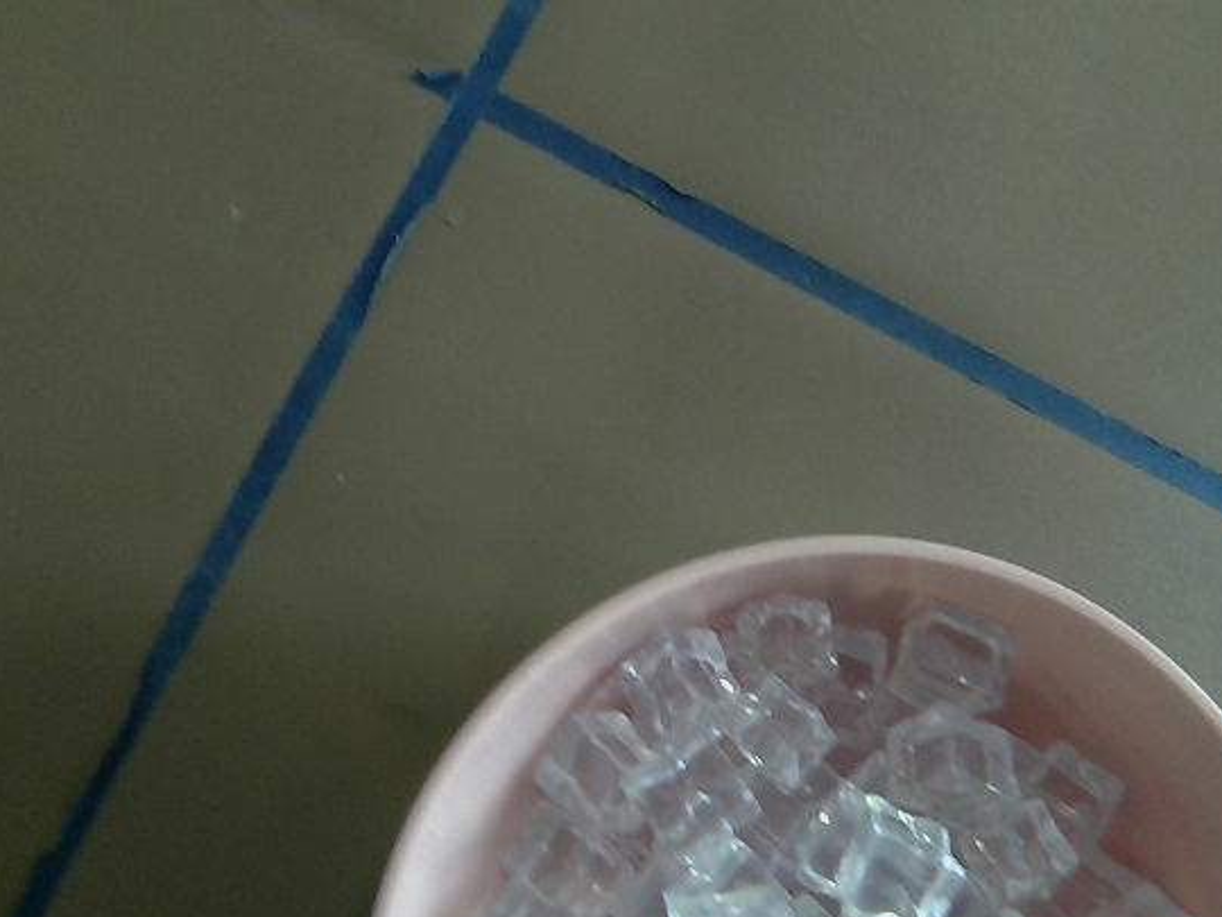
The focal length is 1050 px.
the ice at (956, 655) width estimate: 0.027 meters
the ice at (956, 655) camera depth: 0.265 meters
